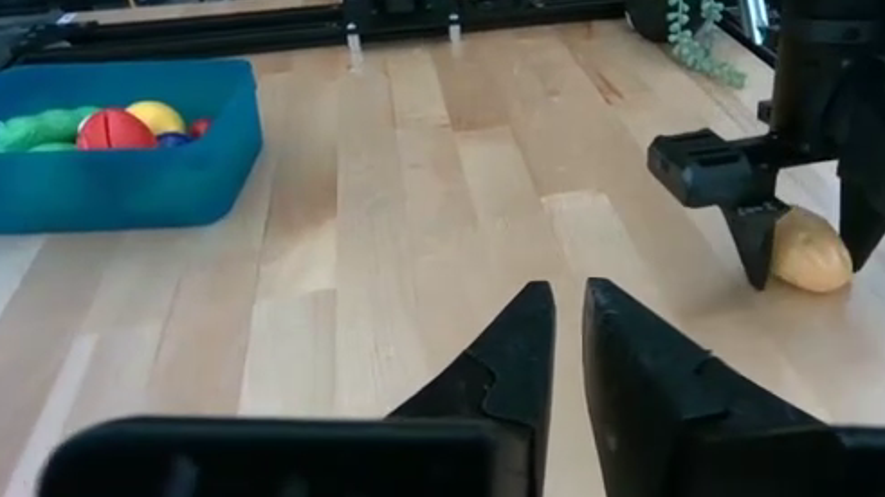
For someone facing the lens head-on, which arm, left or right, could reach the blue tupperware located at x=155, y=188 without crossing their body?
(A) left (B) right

B

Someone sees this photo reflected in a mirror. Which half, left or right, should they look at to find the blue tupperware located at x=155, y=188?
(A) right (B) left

A

